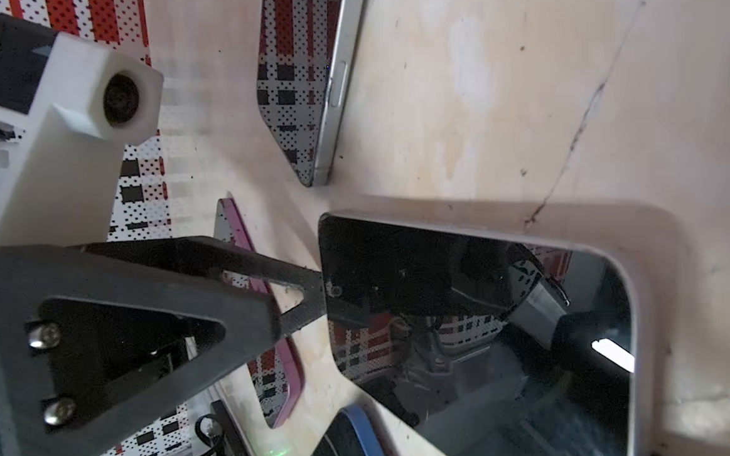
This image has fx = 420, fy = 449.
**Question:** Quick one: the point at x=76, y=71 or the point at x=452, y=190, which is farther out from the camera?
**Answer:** the point at x=76, y=71

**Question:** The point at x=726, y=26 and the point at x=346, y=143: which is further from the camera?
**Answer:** the point at x=346, y=143

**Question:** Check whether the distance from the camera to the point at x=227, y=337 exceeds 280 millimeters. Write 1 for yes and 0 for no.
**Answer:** 0

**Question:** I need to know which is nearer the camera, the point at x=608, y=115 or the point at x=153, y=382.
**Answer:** the point at x=608, y=115

